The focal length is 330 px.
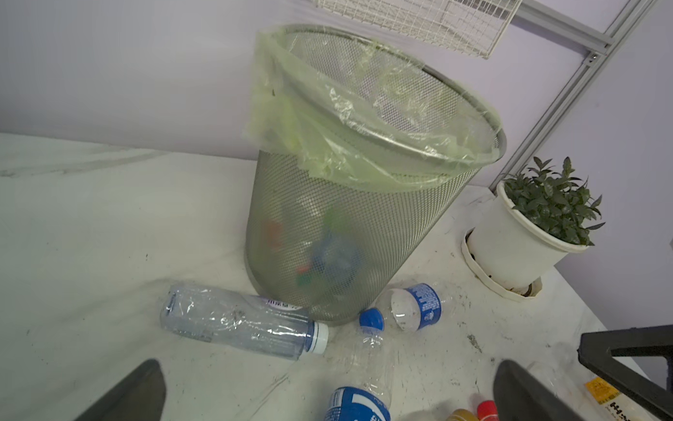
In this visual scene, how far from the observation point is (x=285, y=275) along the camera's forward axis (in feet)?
1.290

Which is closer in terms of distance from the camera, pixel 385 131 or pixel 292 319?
pixel 385 131

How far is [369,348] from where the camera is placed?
397 millimetres

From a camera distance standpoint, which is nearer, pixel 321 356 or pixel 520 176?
pixel 321 356

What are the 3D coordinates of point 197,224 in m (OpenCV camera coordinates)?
(-0.208, 0.019, 0.487)

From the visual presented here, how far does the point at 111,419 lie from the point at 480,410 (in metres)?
0.459

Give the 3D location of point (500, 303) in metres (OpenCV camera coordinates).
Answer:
(0.295, 0.155, 0.600)

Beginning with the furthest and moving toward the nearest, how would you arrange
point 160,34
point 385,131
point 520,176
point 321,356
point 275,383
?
point 520,176 → point 160,34 → point 321,356 → point 275,383 → point 385,131

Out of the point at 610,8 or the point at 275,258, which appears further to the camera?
the point at 610,8

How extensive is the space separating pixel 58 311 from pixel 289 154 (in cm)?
30.1

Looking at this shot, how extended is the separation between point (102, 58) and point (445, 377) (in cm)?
65.6

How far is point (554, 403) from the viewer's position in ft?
0.257

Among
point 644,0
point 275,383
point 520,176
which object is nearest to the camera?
point 275,383

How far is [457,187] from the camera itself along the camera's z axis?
11.79 inches

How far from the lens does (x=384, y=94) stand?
458 mm

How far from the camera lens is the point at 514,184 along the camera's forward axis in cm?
59.7

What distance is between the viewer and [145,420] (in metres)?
0.086

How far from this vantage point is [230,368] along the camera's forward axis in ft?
1.220

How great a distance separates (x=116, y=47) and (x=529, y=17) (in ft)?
2.340

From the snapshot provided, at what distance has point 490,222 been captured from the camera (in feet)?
1.999

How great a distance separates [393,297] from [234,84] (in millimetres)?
418

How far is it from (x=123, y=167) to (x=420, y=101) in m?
0.466

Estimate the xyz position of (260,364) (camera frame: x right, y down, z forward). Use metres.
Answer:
(-0.088, 0.166, 0.386)
